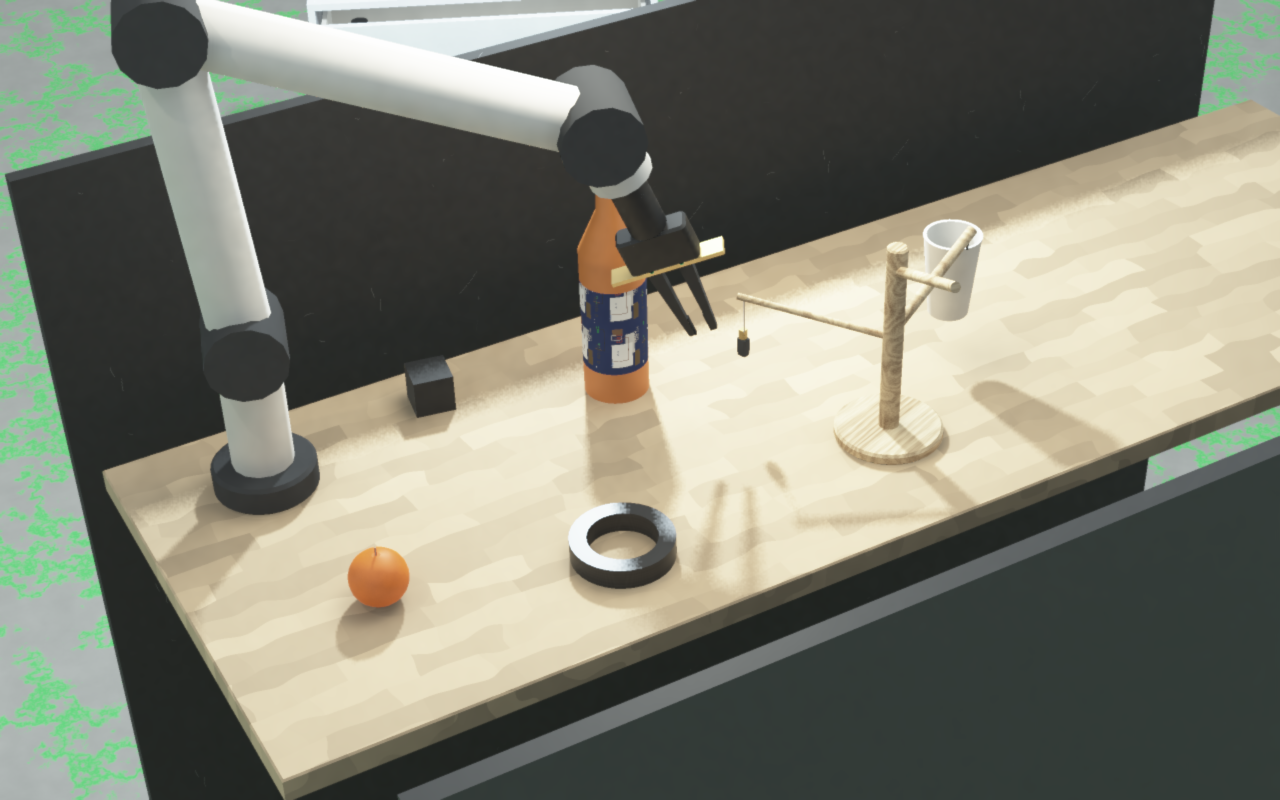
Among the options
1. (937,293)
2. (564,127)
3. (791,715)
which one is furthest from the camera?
(937,293)

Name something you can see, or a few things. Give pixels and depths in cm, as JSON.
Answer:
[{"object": "block", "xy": [430, 386], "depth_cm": 238.5}, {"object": "cup", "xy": [958, 271], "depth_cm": 235.5}]

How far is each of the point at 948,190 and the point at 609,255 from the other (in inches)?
31.09

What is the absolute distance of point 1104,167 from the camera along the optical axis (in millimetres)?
2832

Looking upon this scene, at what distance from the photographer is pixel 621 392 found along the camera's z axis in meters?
2.407

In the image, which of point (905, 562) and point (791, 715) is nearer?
point (791, 715)

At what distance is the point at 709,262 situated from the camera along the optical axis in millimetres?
2776

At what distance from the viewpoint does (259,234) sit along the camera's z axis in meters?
2.411

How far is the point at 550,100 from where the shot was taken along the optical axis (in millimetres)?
2057

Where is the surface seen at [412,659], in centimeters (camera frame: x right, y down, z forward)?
(-22.5, 25.7, 207.2)

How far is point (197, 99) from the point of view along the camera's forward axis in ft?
6.571

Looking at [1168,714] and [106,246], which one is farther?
[106,246]

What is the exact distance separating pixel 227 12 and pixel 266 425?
46.6cm

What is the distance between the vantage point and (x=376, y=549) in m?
2.123

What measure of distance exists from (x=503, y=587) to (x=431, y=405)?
1.056ft

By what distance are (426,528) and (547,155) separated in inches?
21.72

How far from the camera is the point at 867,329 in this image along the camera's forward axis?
2.278 metres

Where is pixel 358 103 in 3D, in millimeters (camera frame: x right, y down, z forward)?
(-272, -287, 2028)
